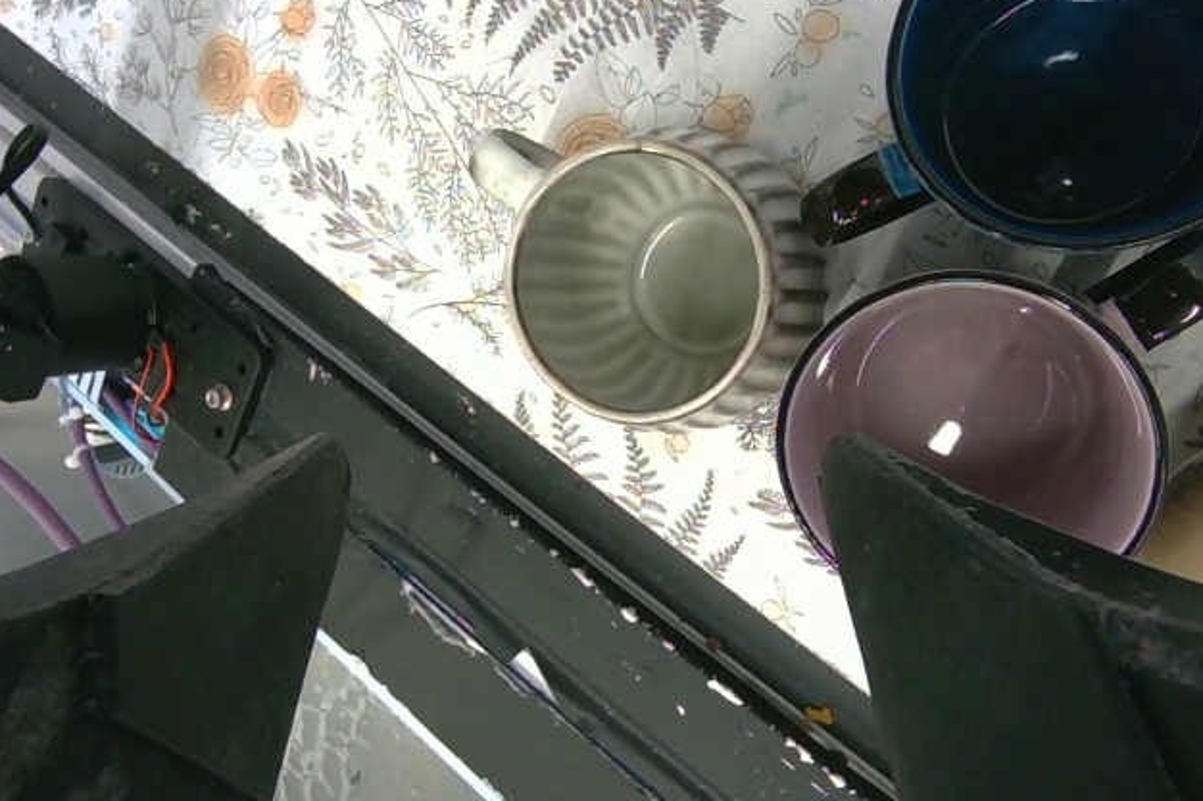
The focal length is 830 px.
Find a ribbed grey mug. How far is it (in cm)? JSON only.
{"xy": [667, 292], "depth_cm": 32.0}
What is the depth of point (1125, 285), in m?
0.199
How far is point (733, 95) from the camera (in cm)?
30.8
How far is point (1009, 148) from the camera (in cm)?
26.2
